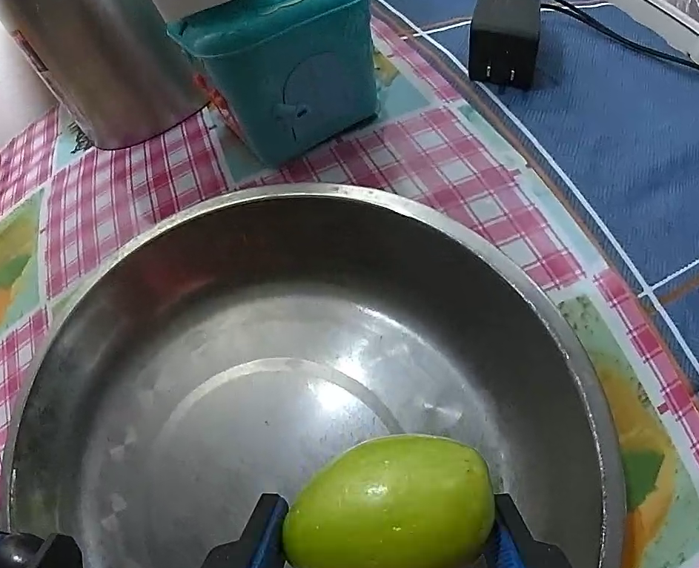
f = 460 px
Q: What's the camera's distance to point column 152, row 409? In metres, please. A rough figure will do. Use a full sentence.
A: Along the camera's viewing axis, point column 152, row 409 is 0.18m out.
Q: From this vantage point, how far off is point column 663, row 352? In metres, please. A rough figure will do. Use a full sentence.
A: Point column 663, row 352 has a depth from the camera of 0.15m.
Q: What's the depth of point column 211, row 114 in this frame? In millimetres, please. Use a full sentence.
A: Seen from the camera, point column 211, row 114 lies at a depth of 274mm.
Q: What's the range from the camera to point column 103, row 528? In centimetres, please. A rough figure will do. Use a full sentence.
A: The depth of point column 103, row 528 is 16cm.
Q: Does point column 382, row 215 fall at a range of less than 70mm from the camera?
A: no
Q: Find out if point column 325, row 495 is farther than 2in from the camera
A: yes
